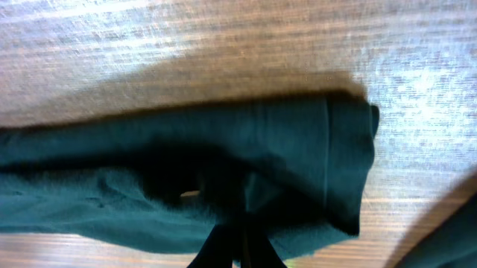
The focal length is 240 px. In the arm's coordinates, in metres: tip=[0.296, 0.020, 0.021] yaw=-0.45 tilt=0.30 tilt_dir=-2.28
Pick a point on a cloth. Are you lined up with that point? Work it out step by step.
Cloth: pixel (272, 155)
Spot straight below the gripper: (239, 183)
Offset right in the image ≈ 0.014 m
Offset up in the image ≈ 0.013 m
Image right, in the arm's axes = (cos(yaw), sin(yaw)) = (cos(-0.45), sin(-0.45)) = (0.900, -0.435)
Image up, in the arm's axes = (-sin(yaw), cos(yaw)) = (0.435, 0.900)
Move = offset right × image right + offset up × image up = 0.014 × (0.900, -0.435) + 0.013 × (0.435, 0.900) = (0.018, 0.006) m
Target = tip + move = (0.296, 0.020) + (0.018, 0.006) = (0.314, 0.026) m
Length of the move = √(0.018² + 0.006²) = 0.019 m
Lined up (within 0.02 m)? 0.019 < 0.02, so yes
